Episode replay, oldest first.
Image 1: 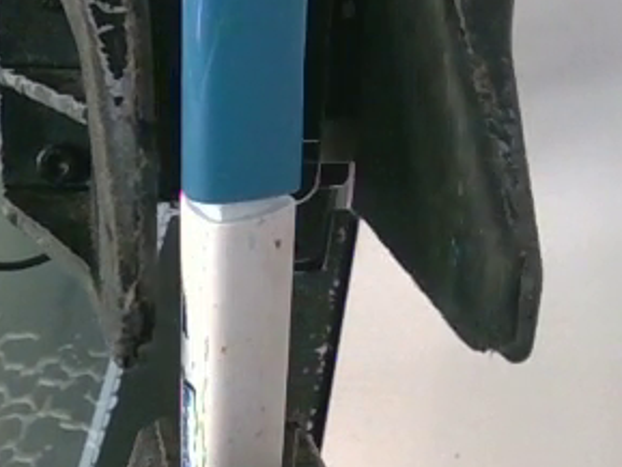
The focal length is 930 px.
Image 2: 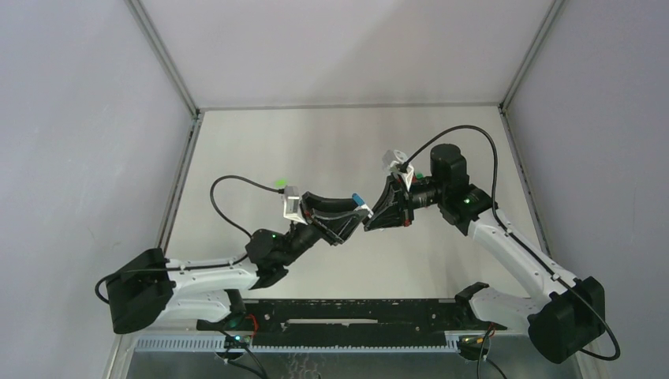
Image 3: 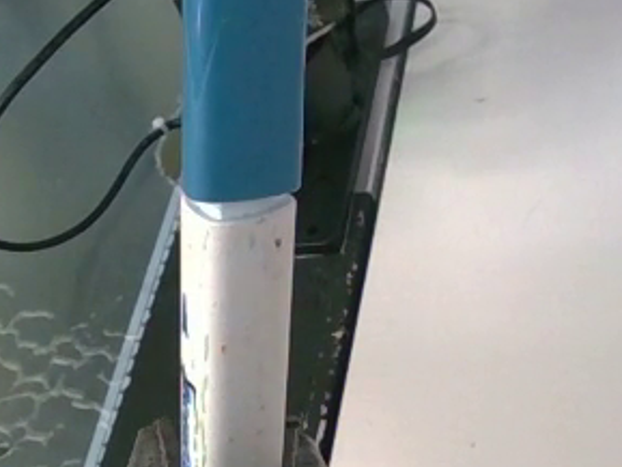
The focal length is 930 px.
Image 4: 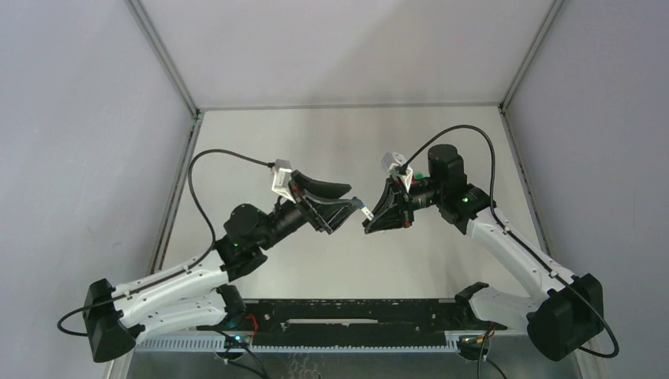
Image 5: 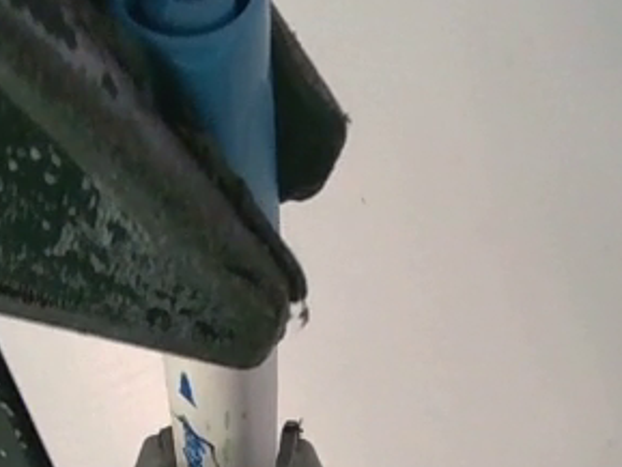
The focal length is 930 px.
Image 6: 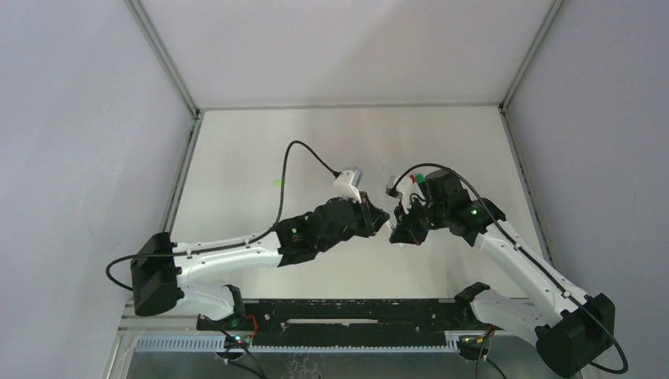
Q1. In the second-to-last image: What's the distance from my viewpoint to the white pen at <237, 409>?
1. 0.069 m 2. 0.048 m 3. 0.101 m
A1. 3.

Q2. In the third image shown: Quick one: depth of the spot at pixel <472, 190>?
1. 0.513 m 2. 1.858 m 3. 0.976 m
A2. 1.

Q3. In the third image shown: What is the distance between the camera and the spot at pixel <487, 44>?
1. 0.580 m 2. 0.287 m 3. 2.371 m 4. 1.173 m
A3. 1.

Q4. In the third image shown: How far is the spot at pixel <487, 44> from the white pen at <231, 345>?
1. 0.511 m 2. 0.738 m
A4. 1.

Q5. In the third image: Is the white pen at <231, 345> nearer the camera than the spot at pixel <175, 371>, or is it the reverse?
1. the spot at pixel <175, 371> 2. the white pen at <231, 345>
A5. 2.

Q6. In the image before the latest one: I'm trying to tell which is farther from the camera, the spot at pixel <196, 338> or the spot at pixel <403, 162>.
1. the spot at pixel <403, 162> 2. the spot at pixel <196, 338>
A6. 1.

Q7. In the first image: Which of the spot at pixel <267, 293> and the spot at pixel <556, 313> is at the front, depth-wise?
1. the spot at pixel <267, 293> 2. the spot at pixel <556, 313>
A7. 1.

